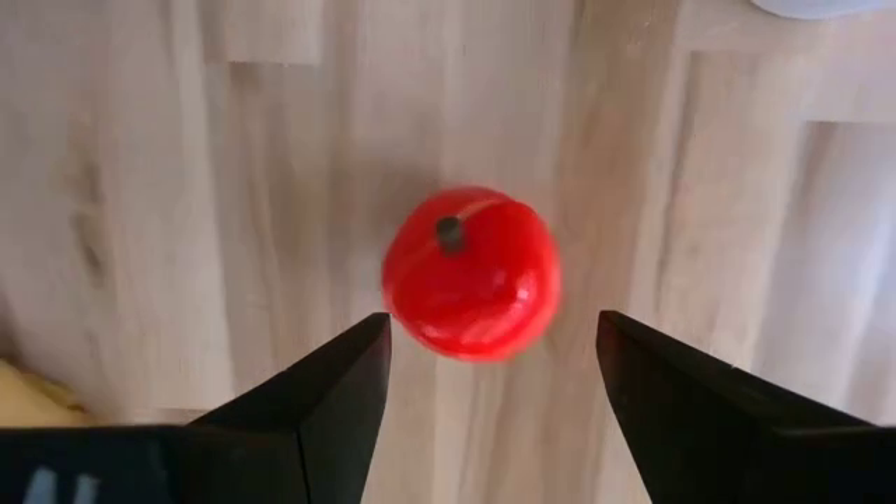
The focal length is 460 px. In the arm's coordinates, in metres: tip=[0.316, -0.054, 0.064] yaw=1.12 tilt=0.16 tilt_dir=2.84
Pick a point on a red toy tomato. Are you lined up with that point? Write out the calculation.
Red toy tomato: pixel (471, 265)
Where the gripper would land: (494, 303)
Error right in the image ~ -0.007 m
Error up in the image ~ 0.011 m
Image right, in the arm's axes = (cos(yaw), sin(yaw)) = (cos(1.12), sin(1.12)) = (0.436, 0.900)
Image up, in the arm's axes = (-sin(yaw), cos(yaw)) = (-0.900, 0.436)
Move = error right * image right + error up * image up = -0.007 * (0.436, 0.900) + 0.011 * (-0.900, 0.436) = (-0.013, -0.002) m
New position = tip + move = (0.316, -0.054) + (-0.013, -0.002) = (0.303, -0.056) m
Distance to move = sqrt((-0.013)**2 + (-0.002)**2) = 0.013 m
Lined up (within 0.02 m)? 0.013 < 0.02, so yes
